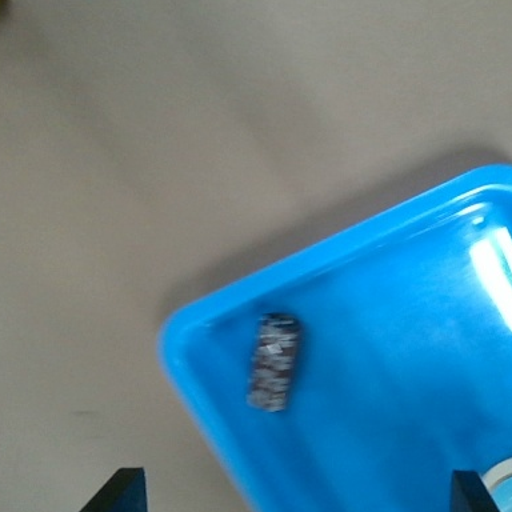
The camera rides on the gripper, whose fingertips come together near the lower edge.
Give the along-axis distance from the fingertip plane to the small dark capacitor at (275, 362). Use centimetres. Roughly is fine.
17 cm
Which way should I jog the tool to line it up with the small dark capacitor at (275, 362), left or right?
Left
